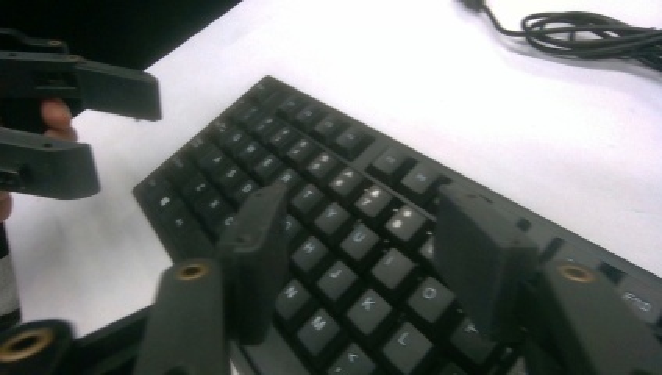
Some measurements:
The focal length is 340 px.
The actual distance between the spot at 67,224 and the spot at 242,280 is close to 251 mm.
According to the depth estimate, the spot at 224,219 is 181 mm from the camera.
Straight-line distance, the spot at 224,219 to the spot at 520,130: 166 mm.
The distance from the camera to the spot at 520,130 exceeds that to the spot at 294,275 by 30 mm.
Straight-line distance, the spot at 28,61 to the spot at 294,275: 160 mm.
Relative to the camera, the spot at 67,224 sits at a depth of 248 mm.
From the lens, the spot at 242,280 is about 68 mm away.
